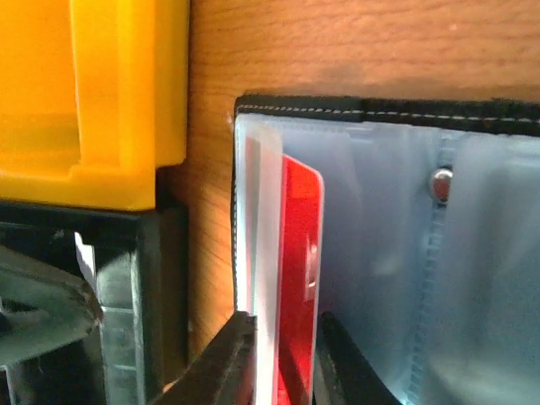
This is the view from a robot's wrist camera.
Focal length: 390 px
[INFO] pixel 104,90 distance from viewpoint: 0.128 meters
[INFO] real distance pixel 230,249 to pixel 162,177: 0.070 meters
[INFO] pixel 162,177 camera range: 0.204 meters
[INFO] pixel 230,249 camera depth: 0.155 meters
